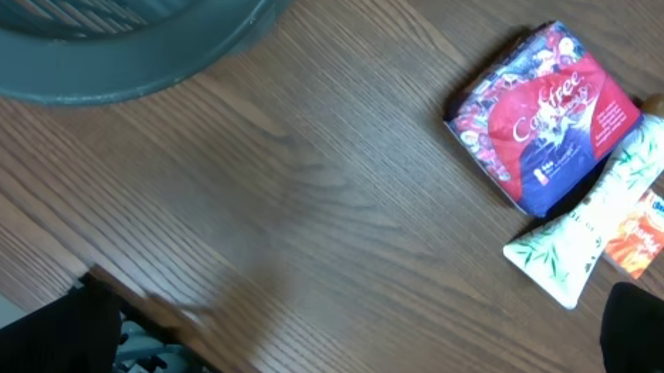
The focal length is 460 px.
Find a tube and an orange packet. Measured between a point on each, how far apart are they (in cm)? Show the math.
Tube: at (555, 252), depth ≈ 40.3 cm
Orange packet: at (653, 222), depth ≈ 42.5 cm
Offset in the image plane ≈ 10.4 cm
Depth offset = 42.5 − 40.3 = 2.2 cm
Distance = √(offset in the image plane² + depth offset²) = √(10.4² + 2.2²) = 10.6 cm
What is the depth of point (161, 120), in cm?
40.0
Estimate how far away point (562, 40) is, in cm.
38.2
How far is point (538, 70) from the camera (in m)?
0.380
